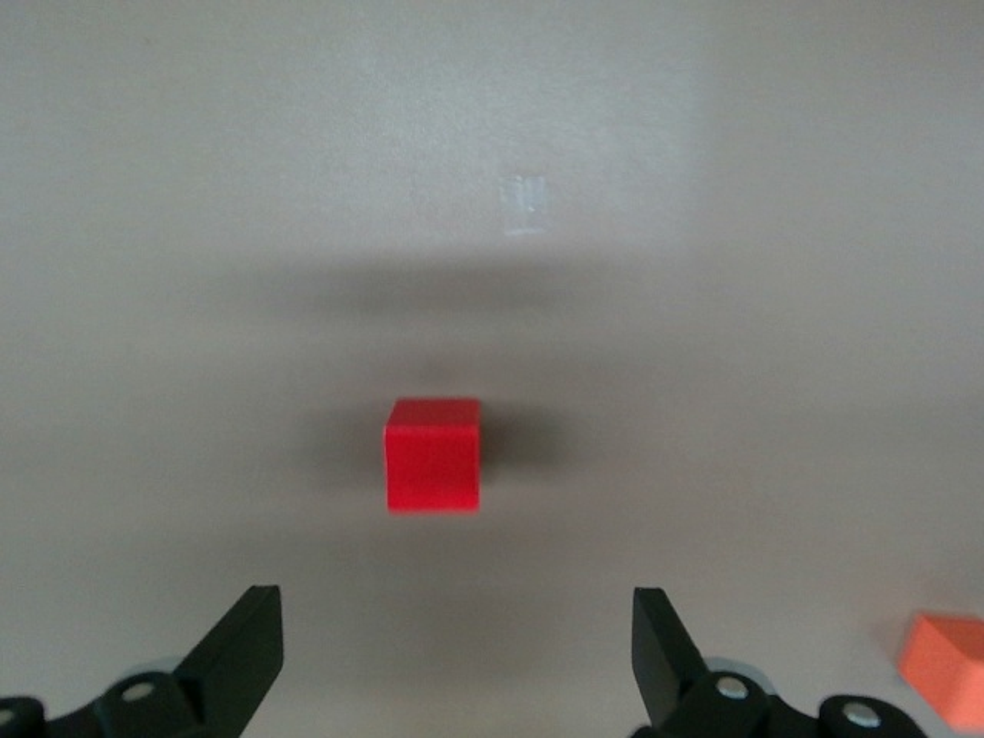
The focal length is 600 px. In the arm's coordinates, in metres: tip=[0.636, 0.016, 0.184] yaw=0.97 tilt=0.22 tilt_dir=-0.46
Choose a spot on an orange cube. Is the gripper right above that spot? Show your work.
Orange cube: at (941, 661)
Going straight down, the gripper lands at: (468, 382)
Error right in the picture ≈ 0.307 m
Error up in the picture ≈ -0.196 m
Picture right, in the arm's axes = (cos(yaw), sin(yaw)) = (cos(0.97), sin(0.97)) = (0.565, 0.825)
Picture up, in the arm's axes = (-sin(yaw), cos(yaw)) = (-0.825, 0.565)
Move = error right × picture right + error up × picture up = 0.307 × (0.565, 0.825) + (-0.196) × (-0.825, 0.565) = (0.335, 0.143) m
Goal = tip + move = (0.636, 0.016) + (0.335, 0.143) = (0.971, 0.159) m
Distance to move = √(0.335² + 0.143²) = 0.364 m
Lined up (within 0.02 m)? 0.364 ≥ 0.02, so no
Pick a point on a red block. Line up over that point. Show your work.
Red block: at (432, 431)
Going straight down, the gripper lands at: (468, 382)
Error right in the picture ≈ -0.018 m
Error up in the picture ≈ -0.011 m
Picture right, in the arm's axes = (cos(yaw), sin(yaw)) = (cos(0.97), sin(0.97)) = (0.565, 0.825)
Picture up, in the arm's axes = (-sin(yaw), cos(yaw)) = (-0.825, 0.565)
Move = error right × picture right + error up × picture up = -0.018 × (0.565, 0.825) + (-0.011) × (-0.825, 0.565) = (-0.001, -0.021) m
Goal = tip + move = (0.636, 0.016) + (-0.001, -0.021) = (0.635, -0.005) m
Distance to move = √((-0.001)² + (-0.021)²) = 0.021 m
Lined up before the move (within 0.02 m)? 0.021 ≥ 0.02, so no
